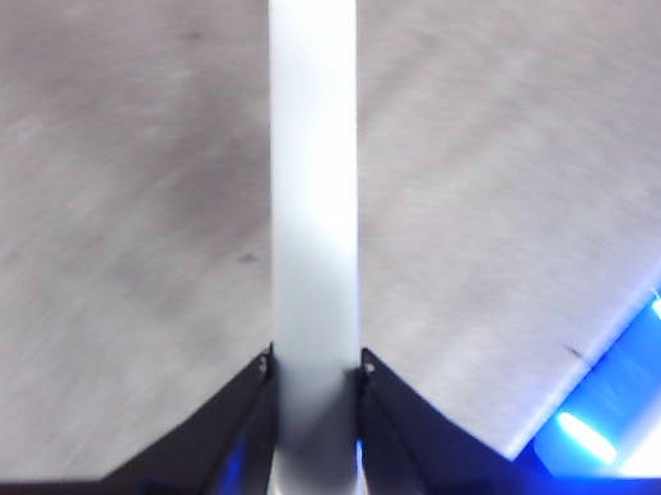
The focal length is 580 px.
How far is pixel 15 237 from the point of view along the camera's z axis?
0.981 ft

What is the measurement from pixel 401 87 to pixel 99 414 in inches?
8.67

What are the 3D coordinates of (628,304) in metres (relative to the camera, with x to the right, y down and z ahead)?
(0.135, 0.026, 0.267)

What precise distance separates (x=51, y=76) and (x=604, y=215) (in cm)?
29.0

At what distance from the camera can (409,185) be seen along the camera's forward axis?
0.283 metres

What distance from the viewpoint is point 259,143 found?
11.53 inches

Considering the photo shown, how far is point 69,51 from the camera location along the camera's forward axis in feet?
1.020

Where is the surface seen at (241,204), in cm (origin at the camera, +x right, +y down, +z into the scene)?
(-4.5, -2.2, 29.0)

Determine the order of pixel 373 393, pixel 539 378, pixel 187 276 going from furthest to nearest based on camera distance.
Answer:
pixel 187 276
pixel 539 378
pixel 373 393

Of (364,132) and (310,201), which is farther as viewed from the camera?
(364,132)

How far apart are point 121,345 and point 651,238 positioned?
257 millimetres

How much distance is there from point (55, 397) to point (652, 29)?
0.342 meters

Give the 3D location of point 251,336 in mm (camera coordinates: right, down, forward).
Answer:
(-38, 44, 280)

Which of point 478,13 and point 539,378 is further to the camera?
point 478,13

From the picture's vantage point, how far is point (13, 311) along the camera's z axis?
0.294m

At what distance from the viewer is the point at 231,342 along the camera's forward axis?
281 mm

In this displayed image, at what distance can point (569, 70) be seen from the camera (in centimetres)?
28.4

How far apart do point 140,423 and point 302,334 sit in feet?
0.651

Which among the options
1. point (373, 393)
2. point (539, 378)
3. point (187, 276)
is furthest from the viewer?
point (187, 276)

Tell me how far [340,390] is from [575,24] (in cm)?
24.9

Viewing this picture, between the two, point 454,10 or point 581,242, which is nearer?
point 581,242

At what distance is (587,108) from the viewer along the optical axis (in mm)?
280

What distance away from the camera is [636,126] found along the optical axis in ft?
0.911
